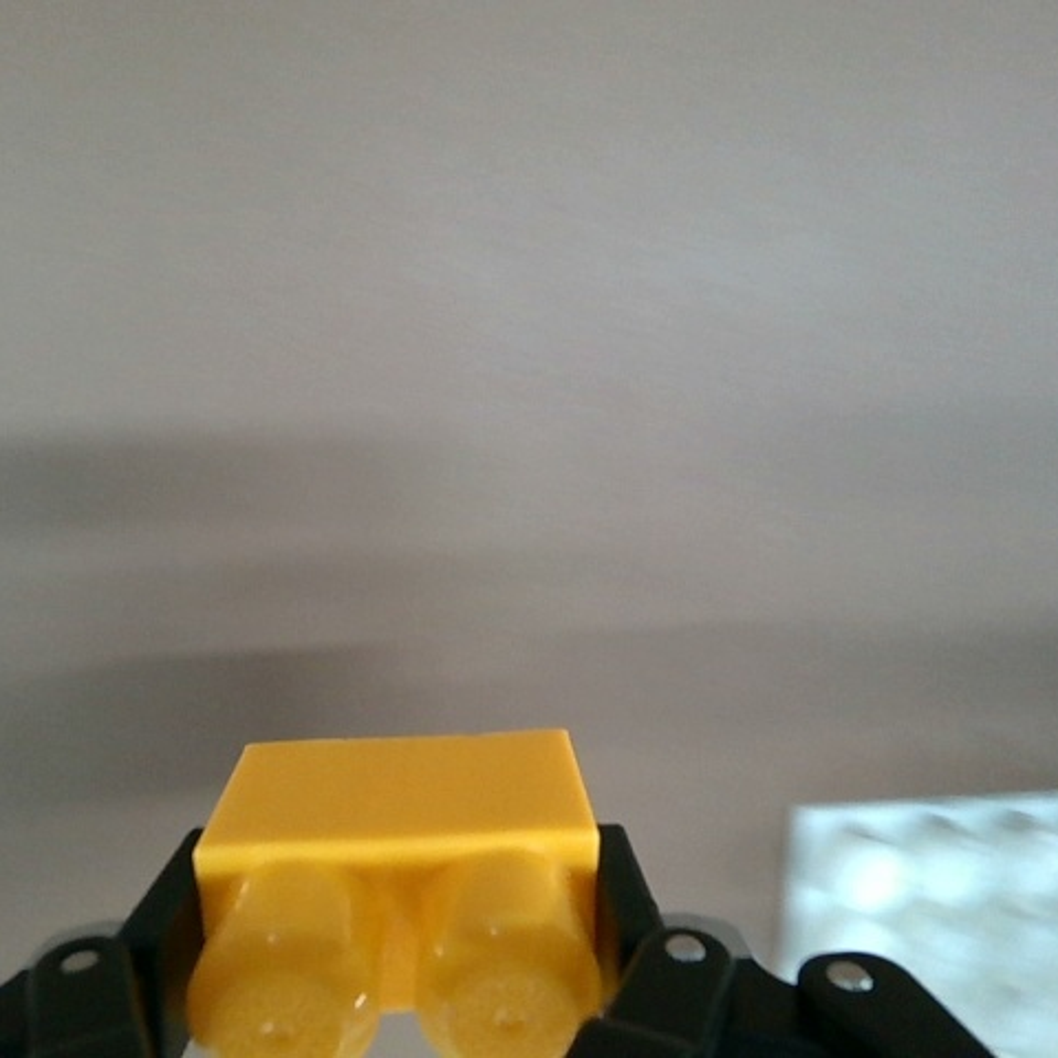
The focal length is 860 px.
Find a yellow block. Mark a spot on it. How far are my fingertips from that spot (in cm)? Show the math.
Where the fingertips would meet: pixel (409, 861), depth ≈ 16.4 cm
Yellow block: pixel (380, 871), depth ≈ 12.9 cm
Forward = object depth - fingertip depth = 12.9 - 16.4 = -3.5 cm
Right of the fingertips ≈ -0.2 cm
Down from the fingertips ≈ -1.2 cm
Distance = sqrt(forward^2 + right^2 + down^2) = sqrt((-3.5)^2 + (-0.2)^2 + (-1.2)^2) = 3.7 cm
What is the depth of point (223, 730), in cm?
27.7
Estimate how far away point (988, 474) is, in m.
0.29
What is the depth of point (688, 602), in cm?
28.7
